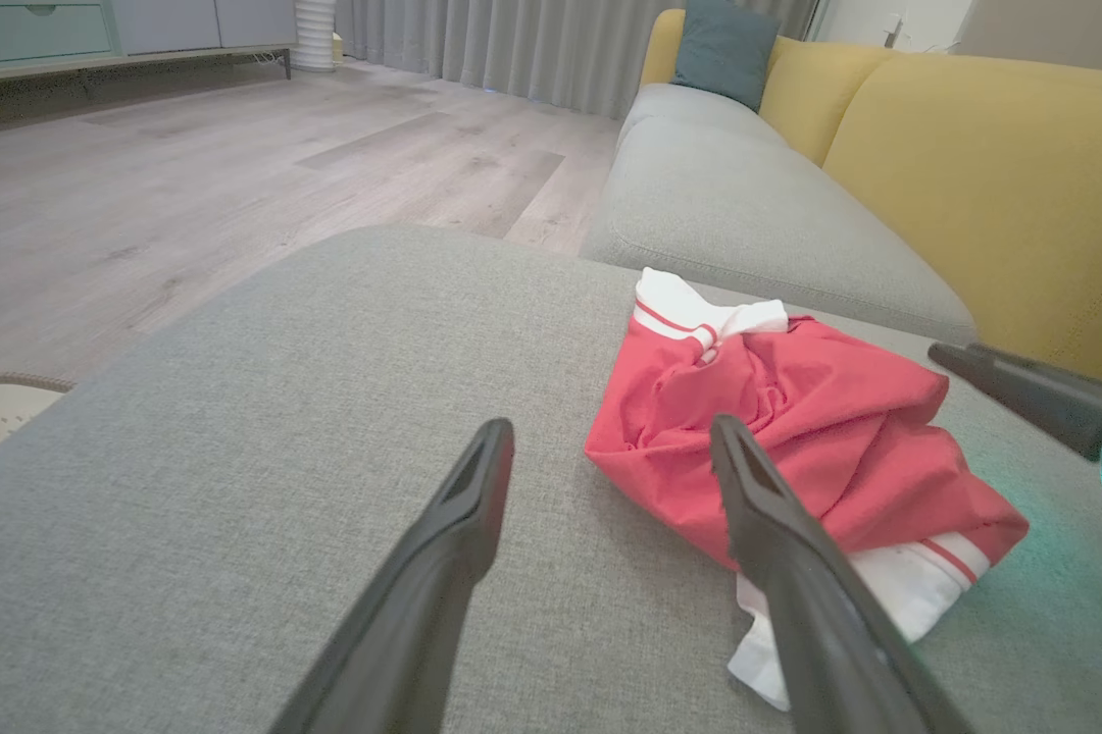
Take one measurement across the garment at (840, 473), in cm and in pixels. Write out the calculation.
Actual size: about 19.6 cm
Opposite edges: (613, 371), (1009, 549)
Size in pixels = sqrt((1009 - 613)^2 + (549 - 371)^2) = 434 px
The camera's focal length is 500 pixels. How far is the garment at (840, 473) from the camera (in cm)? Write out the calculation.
Distance = focal length * actual size / size in pixels = 500 * 19.6 / 434 = 22.6 cm
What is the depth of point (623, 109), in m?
3.348
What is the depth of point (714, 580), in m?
0.213
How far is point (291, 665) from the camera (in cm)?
16.4
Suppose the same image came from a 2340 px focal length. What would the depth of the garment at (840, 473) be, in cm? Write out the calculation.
Distance = focal length * actual size / size in pixels = 2340 * 19.6 / 434 = 105.7 cm
